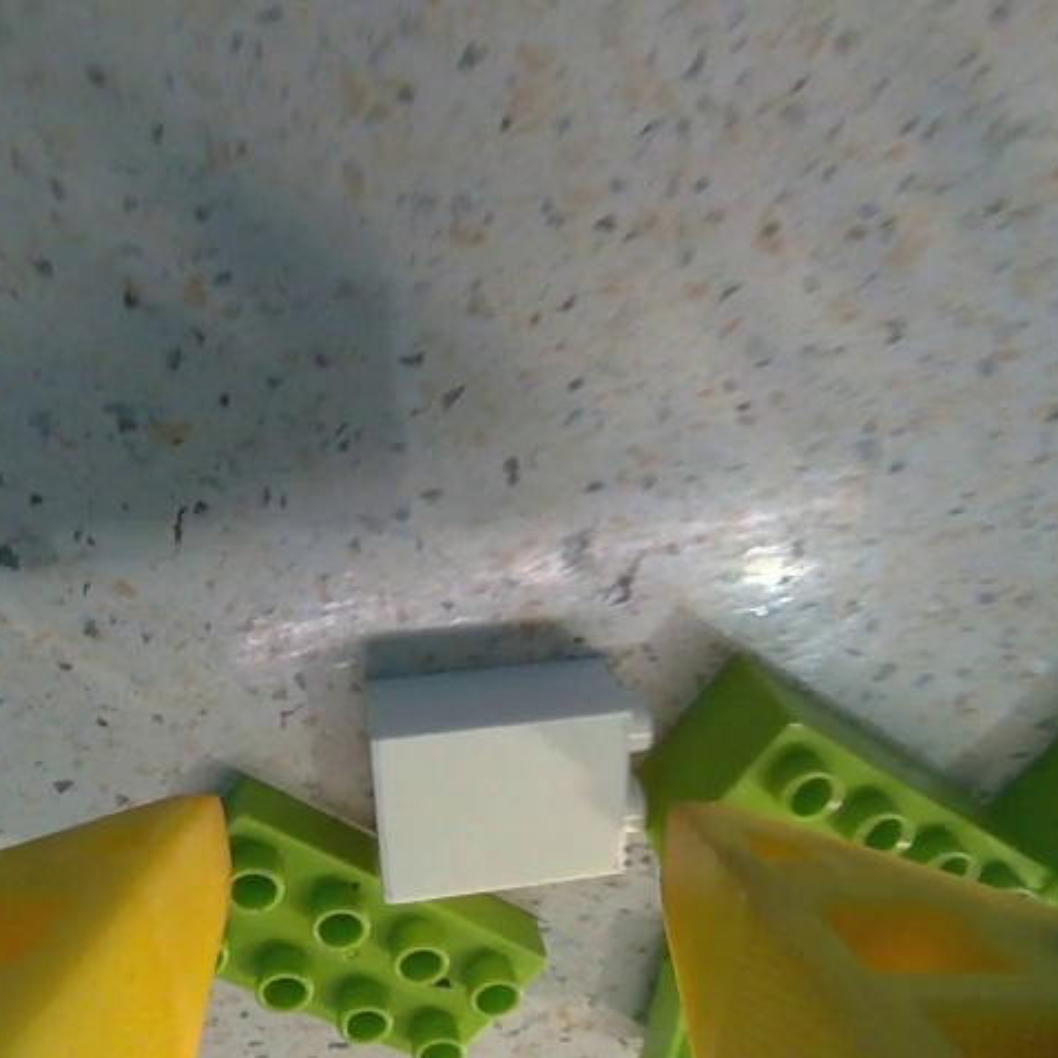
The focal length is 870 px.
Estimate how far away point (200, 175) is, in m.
0.105
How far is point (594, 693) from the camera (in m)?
0.130
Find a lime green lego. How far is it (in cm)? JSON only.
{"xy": [410, 979], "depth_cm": 14.2}
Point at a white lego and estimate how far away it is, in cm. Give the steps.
Pixel: (503, 784)
Endpoints: (375, 792), (626, 766)
Size in the image = sqrt((626 - 375)**2 + (792 - 766)**2) = 252 px
Physical size ~ 3.8 cm
Depth = focal length * physical size / size in the image = 870 * 3.8 / 252 = 13.1 cm
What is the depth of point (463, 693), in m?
0.131
